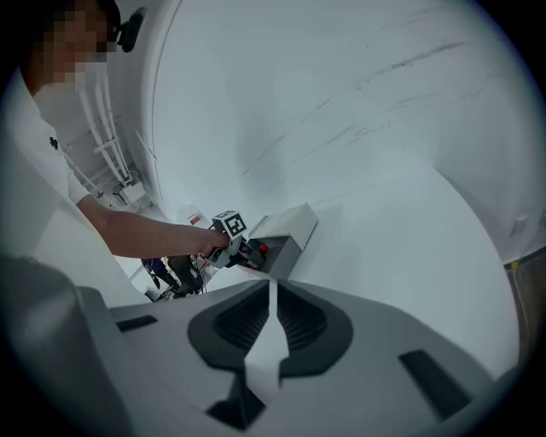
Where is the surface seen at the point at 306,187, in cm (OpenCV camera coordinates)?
(13.7, -11.8, 51.3)

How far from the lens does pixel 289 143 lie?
16.98 inches

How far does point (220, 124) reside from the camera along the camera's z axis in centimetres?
51.0

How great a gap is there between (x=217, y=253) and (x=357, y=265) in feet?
1.071

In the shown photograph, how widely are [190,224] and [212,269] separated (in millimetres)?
718

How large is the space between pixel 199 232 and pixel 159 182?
2149 mm

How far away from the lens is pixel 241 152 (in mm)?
562

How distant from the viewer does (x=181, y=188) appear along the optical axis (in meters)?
1.247

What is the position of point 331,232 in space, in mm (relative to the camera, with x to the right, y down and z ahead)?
(160, 45, 335)

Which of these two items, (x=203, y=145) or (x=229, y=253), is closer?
(x=229, y=253)

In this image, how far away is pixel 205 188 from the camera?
3.125ft

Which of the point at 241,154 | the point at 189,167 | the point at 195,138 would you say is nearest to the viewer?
the point at 241,154

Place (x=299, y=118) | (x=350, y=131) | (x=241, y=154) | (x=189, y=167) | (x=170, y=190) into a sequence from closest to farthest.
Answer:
(x=350, y=131), (x=299, y=118), (x=241, y=154), (x=189, y=167), (x=170, y=190)

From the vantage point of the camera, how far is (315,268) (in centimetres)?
27.5

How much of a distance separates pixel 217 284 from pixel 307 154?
0.632 meters

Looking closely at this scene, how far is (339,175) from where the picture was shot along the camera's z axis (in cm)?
41.2

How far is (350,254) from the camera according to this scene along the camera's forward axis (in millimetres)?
242

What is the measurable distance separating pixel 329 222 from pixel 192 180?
1.124 metres

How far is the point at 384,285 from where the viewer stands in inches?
5.93

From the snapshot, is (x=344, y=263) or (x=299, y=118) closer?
(x=344, y=263)

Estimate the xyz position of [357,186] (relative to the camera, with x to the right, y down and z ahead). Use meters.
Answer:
(0.293, -0.104, 0.400)

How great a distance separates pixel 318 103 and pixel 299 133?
0.114m

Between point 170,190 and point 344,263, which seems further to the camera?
point 170,190
